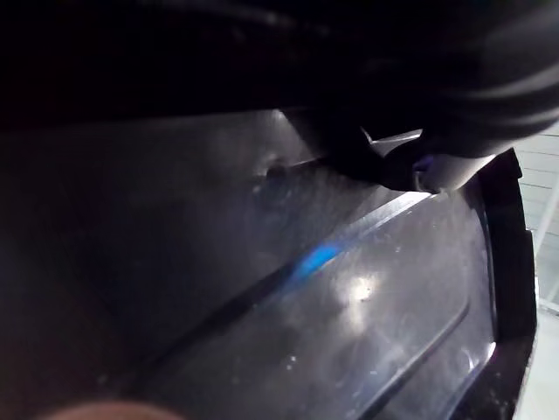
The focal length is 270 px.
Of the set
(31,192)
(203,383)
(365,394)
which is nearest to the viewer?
(31,192)

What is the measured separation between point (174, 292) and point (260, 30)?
6.7 centimetres

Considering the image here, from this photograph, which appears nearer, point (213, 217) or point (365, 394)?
point (213, 217)

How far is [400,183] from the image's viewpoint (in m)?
0.099

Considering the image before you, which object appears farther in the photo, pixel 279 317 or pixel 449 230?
pixel 449 230

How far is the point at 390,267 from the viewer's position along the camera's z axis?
4.38 inches

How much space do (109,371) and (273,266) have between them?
1.75 inches

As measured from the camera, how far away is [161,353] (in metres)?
0.064

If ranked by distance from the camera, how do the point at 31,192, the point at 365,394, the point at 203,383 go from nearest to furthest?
1. the point at 31,192
2. the point at 203,383
3. the point at 365,394

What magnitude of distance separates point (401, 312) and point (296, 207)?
6.8 centimetres

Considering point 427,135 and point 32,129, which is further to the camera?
point 427,135

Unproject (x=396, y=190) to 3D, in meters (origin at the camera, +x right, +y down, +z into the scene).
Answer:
(0.042, -0.013, 0.104)

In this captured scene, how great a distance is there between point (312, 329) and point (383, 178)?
6.0 centimetres

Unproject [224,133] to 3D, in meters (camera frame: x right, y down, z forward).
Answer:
(-0.016, -0.024, 0.071)

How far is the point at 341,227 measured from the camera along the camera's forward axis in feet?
0.311

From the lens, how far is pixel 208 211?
0.069 metres

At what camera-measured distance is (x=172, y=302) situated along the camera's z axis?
6.4 cm

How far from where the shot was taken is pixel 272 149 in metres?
0.079

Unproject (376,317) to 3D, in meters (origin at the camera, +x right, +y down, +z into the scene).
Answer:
(0.035, 0.035, 0.105)

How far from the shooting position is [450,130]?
2.91 inches

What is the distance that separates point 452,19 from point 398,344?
0.383 feet

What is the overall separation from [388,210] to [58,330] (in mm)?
106

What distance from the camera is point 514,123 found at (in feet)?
0.187
